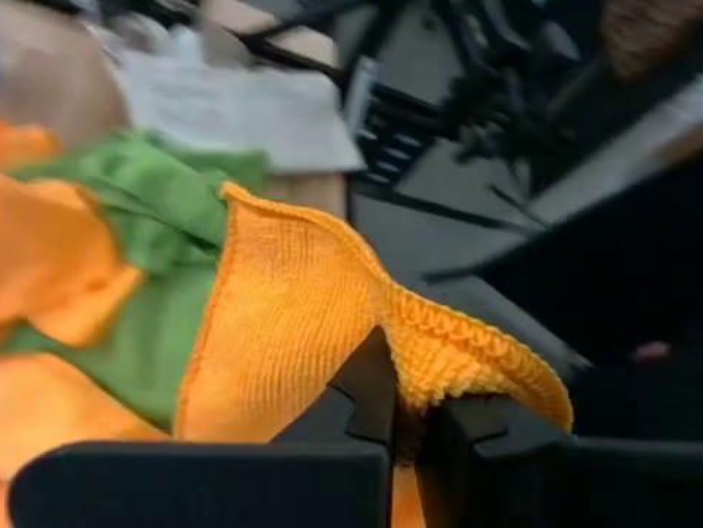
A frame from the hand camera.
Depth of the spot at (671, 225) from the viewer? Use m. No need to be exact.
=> Approximately 1.34 m
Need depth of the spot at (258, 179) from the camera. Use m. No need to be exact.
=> Approximately 0.65 m
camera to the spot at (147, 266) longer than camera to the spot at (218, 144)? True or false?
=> False
